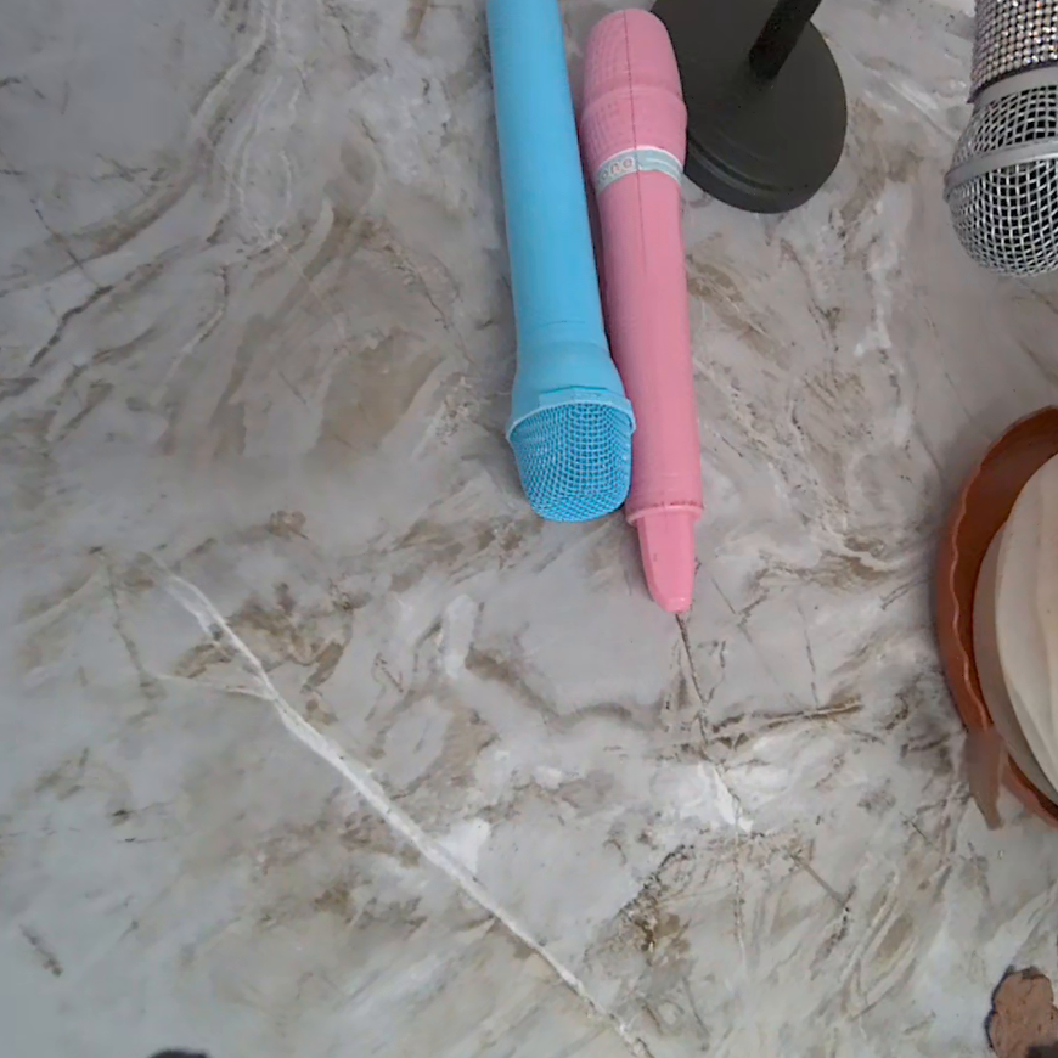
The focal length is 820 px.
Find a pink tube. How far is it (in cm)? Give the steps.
Location: (634, 113)
Opposite edges: (627, 10), (653, 598)
Span in the image = sqrt((653 - 627)^2 + (598 - 10)^2) = 589 px
Physical span ≈ 23.0 cm
Depth = focal length * physical span / span in the image = 820 * 23.0 / 589 = 32.0 cm
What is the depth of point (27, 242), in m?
0.280
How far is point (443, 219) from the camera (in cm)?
33.7
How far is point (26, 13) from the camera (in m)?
0.292
